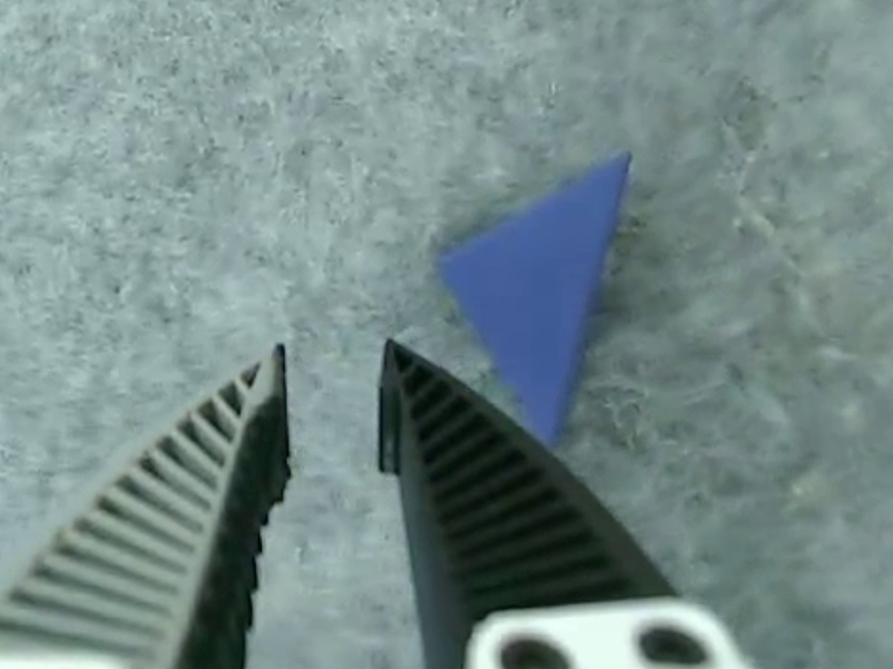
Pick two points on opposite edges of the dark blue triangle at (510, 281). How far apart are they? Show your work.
Physical size ~ 3.4 cm
Opposite edges: (441, 264), (597, 303)
Size in pixels = sqrt((597 - 441)**2 + (303 - 264)**2) = 161 px
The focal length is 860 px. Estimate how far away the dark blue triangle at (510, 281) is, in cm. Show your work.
Depth = focal length * physical size / size in pixels = 860 * 3.4 / 161 = 18.2 cm
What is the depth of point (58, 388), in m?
0.20
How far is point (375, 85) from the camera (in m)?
0.20
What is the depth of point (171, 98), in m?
0.20
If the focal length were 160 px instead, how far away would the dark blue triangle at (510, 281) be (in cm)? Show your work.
Depth = focal length * physical size / size in pixels = 160 * 3.4 / 161 = 3.4 cm
